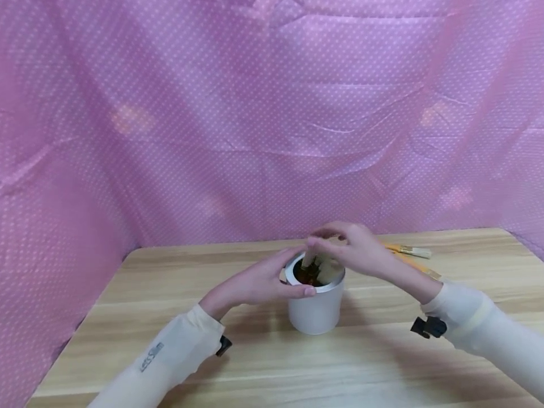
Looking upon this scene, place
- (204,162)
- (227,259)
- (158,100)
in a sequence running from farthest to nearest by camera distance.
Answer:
(227,259)
(204,162)
(158,100)

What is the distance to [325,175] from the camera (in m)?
0.58

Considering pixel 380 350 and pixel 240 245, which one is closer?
pixel 380 350

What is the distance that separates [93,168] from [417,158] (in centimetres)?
68.6

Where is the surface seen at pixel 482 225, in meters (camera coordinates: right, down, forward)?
(0.581, 0.065, 0.684)

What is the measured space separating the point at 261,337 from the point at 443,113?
596mm

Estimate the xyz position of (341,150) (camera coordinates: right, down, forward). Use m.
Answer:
(0.139, -0.119, 0.536)

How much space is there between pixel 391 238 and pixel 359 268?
0.36 m

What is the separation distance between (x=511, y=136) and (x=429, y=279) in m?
0.46

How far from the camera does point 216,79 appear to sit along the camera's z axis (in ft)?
1.60

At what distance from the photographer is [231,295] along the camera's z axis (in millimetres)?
392

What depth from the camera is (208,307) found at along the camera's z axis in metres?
0.39

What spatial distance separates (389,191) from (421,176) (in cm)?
8.2

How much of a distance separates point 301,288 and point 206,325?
140 mm

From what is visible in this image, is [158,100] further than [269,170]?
No

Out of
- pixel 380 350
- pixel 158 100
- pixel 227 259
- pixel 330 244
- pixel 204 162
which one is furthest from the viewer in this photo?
pixel 227 259

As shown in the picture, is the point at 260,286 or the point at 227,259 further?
the point at 227,259

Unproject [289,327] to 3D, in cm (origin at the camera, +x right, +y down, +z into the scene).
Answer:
(3.4, 26.0, 51.9)

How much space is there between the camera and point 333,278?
423mm

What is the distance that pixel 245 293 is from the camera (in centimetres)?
39.7

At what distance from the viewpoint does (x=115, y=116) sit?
21.01 inches

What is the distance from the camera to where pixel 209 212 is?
2.243 feet

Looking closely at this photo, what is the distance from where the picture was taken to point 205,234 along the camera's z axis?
72.7 cm
